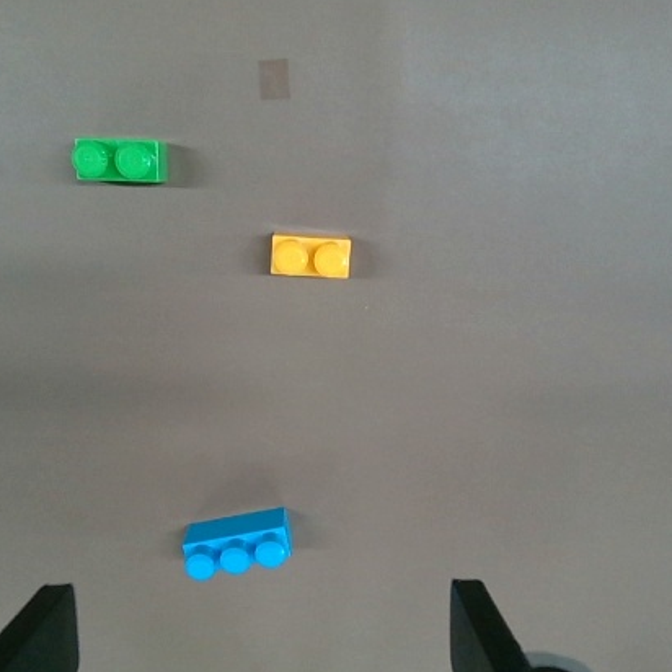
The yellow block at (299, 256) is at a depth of 50 centimeters.
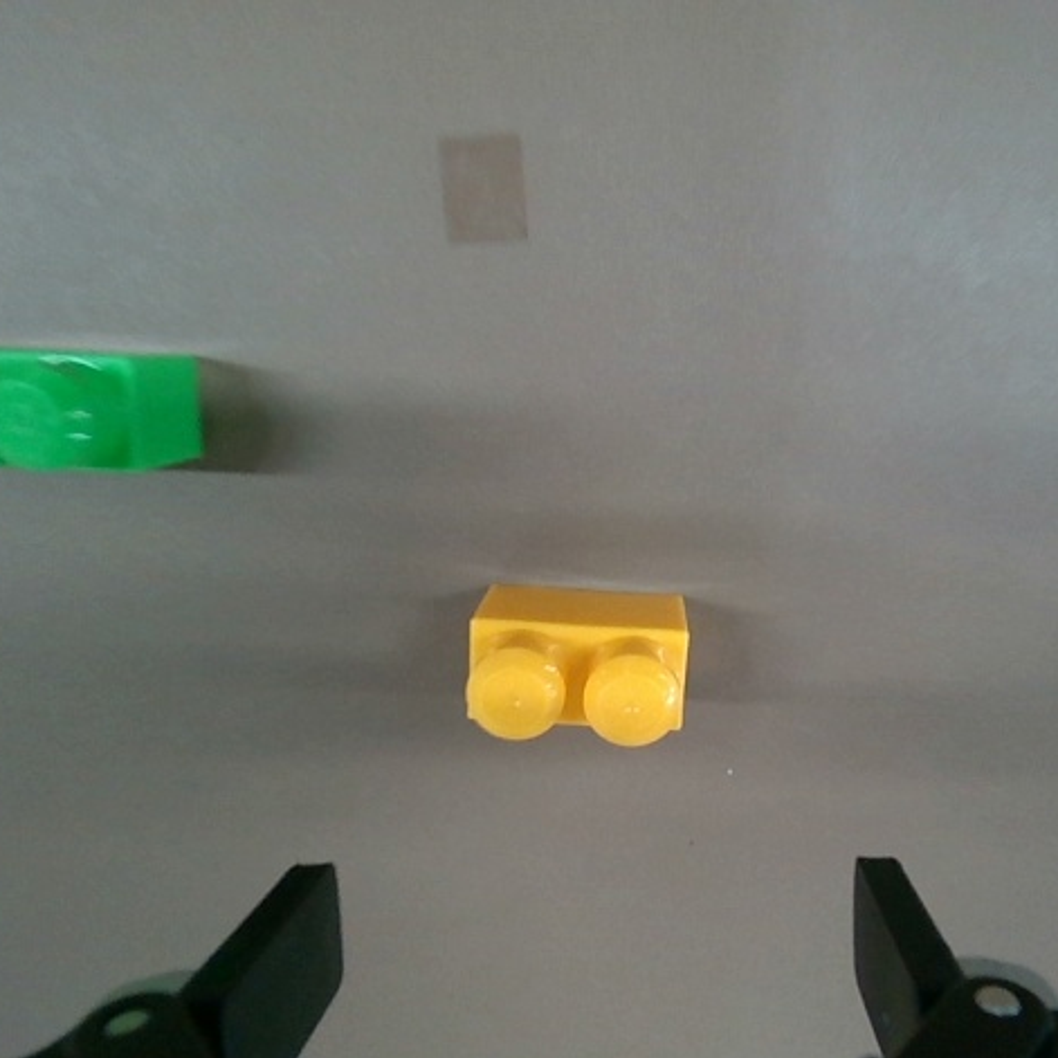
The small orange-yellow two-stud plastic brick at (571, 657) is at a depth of 25 centimeters.
